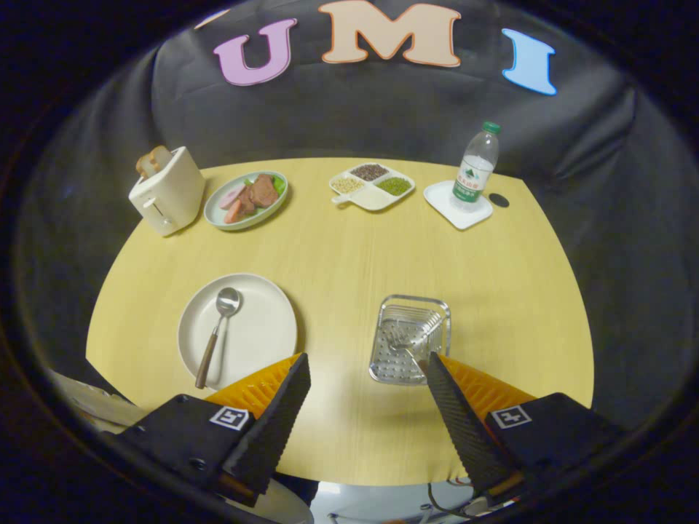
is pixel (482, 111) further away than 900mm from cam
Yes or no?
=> no
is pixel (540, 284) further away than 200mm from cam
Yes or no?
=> yes
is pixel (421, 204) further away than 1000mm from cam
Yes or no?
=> no
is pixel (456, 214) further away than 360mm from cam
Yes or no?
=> yes
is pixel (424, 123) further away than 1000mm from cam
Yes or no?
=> no
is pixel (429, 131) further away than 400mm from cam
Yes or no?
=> yes
